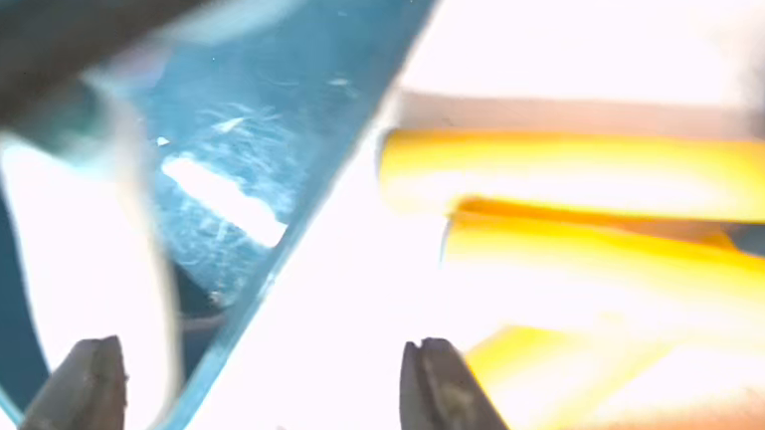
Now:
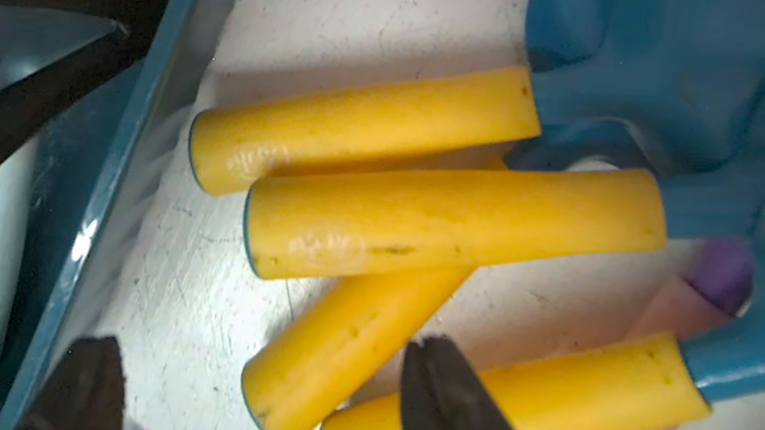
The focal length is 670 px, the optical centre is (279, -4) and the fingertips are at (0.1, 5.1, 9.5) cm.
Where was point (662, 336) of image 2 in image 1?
out of view
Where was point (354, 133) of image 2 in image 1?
[560, 181]
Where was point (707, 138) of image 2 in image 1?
out of view
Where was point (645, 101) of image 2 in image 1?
out of view
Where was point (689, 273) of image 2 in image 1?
out of view
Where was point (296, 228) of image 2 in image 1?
[479, 267]
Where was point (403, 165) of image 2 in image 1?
[610, 224]
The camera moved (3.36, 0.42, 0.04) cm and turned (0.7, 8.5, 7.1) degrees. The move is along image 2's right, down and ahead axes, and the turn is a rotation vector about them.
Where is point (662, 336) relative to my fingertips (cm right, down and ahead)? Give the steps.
In image 1: out of view, so can't triangulate
Depth by eye ≈ 15.2 cm
Right of the camera ≈ 8.7 cm
Down from the camera ≈ 7.2 cm
Offset = (right, down, depth) − fingertips = (8.7, 7.2, 15.2) − (0.1, 5.1, 9.5) = (8.6, 2.1, 5.7) cm
Between the fingers? no
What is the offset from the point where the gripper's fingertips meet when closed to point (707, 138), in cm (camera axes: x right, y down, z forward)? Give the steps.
In image 1: out of view, so can't triangulate
Depth by eye ≈ 15.5 cm
Right of the camera ≈ 10.0 cm
Down from the camera ≈ 3.1 cm
Offset = (right, down, depth) − fingertips = (10.0, 3.1, 15.5) − (0.1, 5.1, 9.5) = (9.9, -2.0, 6.0) cm
Between the fingers? no
